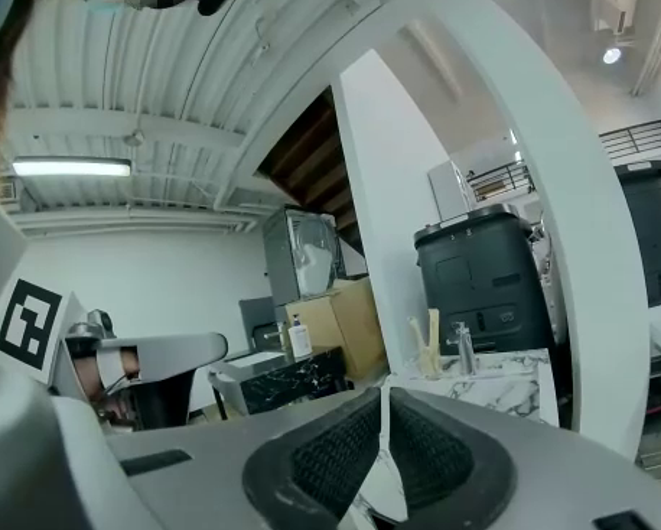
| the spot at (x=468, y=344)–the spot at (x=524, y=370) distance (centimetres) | 17 |
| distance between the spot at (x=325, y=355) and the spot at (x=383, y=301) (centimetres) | 40 |
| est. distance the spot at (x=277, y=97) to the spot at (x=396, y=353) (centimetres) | 203 |
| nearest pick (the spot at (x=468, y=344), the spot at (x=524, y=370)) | spot at (x=524, y=370) |
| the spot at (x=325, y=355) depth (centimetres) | 100 |
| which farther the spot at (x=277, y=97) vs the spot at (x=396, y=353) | spot at (x=277, y=97) |
